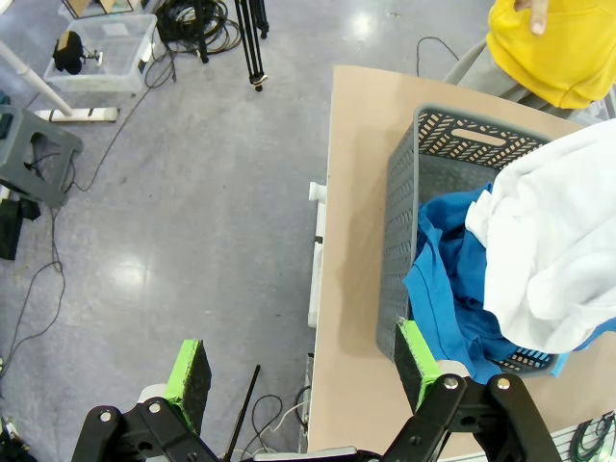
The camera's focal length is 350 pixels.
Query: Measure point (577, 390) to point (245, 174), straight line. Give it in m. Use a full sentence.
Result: The distance from point (577, 390) to point (245, 174) is 1.28 m.
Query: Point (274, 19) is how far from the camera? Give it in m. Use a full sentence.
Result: The camera is separated from point (274, 19) by 1.46 m.
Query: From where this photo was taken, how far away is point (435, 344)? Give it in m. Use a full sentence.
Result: Point (435, 344) lies at roughly 0.31 m from the camera.
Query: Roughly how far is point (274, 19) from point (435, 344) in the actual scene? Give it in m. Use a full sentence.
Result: The distance from point (274, 19) to point (435, 344) is 1.65 m.
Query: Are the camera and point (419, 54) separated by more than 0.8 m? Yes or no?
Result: yes
